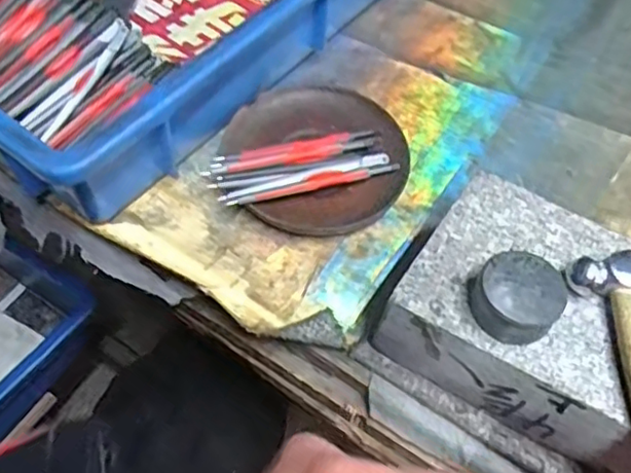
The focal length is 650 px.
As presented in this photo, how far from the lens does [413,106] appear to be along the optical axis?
0.440 metres

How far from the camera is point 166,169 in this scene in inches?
15.62

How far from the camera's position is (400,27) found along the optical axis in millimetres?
495

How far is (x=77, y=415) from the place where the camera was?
75.4cm

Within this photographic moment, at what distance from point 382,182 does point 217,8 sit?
0.660ft

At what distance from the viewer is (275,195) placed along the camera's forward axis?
38.5 cm

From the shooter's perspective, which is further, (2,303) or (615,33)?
(2,303)

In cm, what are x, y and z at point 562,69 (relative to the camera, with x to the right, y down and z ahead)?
(18.1, -12.3, 47.4)

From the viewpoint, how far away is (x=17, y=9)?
394 mm

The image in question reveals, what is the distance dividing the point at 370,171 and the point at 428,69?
0.381 feet

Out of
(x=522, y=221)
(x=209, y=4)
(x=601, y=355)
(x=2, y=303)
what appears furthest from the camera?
(x=2, y=303)

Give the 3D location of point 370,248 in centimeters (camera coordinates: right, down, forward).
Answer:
(3.3, 0.7, 38.4)

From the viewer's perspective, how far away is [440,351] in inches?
12.08

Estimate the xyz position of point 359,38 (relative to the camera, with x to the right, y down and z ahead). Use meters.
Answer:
(0.033, -0.149, 0.486)

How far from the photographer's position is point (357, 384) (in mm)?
345

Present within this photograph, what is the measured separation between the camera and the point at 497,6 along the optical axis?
0.510 m

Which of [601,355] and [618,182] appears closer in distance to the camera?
[601,355]

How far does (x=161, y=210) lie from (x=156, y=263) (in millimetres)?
39

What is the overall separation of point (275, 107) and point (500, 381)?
226mm

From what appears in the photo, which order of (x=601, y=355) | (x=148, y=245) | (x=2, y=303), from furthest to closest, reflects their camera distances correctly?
(x=2, y=303), (x=148, y=245), (x=601, y=355)

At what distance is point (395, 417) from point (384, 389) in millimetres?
16

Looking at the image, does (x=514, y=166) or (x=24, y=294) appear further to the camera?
(x=24, y=294)

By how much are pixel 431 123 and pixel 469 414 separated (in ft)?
0.643
